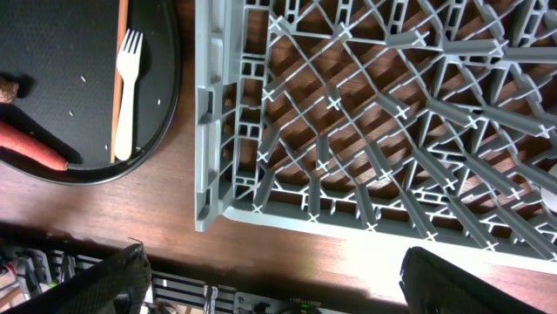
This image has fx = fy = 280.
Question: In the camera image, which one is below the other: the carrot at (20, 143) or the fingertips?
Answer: In the camera image, the fingertips are below the carrot at (20, 143).

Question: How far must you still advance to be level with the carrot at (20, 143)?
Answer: Around 271 millimetres to go.

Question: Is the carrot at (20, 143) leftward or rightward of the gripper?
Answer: The answer is left.

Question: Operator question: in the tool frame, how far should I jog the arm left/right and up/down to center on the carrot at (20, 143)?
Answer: It's 341 millimetres to the left and 67 millimetres down in the gripper's frame.

